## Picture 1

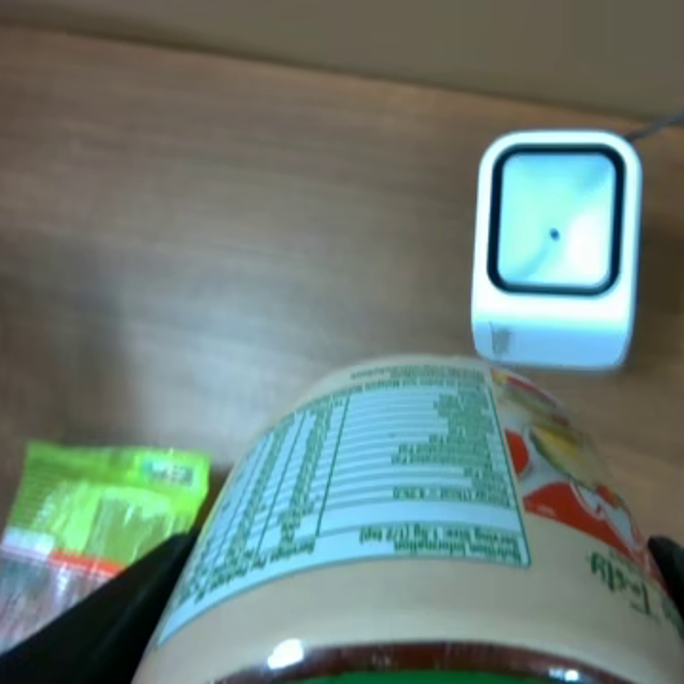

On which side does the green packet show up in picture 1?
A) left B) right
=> A)
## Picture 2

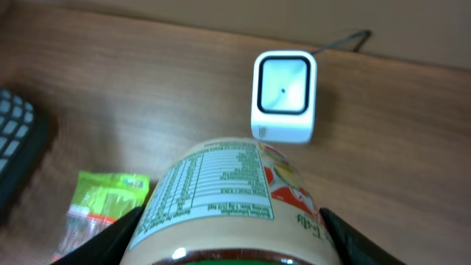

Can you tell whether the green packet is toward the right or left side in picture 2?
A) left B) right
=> A)
